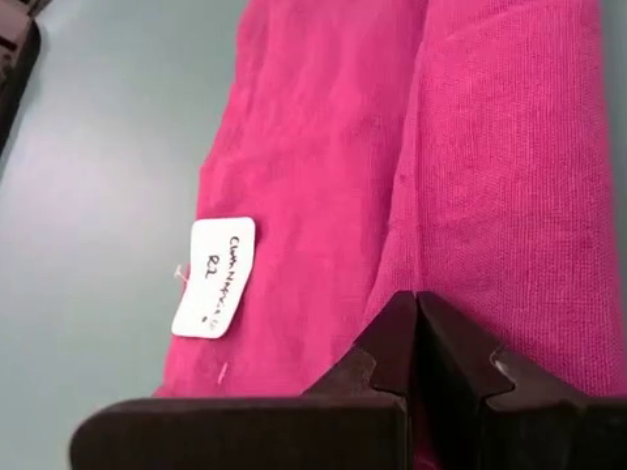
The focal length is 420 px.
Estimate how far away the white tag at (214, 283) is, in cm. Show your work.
True span ≈ 4.8 cm
Edge pixels: (203, 338), (228, 218)
Span in the image = √((228 - 203)² + (338 - 218)²) = 123 px
Depth = focal length · true span / span in the image = 420 · 4.8 / 123 = 16.4 cm
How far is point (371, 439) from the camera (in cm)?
3.6
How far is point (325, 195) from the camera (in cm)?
14.7
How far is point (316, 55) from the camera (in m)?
0.173
